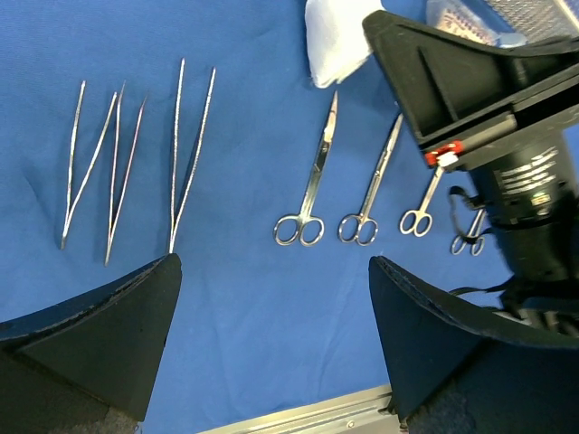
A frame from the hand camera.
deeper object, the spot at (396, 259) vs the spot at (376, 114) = spot at (396, 259)
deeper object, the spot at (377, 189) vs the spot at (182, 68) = spot at (377, 189)
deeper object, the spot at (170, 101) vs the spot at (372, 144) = spot at (372, 144)
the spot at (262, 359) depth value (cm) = 35.0
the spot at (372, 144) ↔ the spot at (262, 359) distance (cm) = 23.2
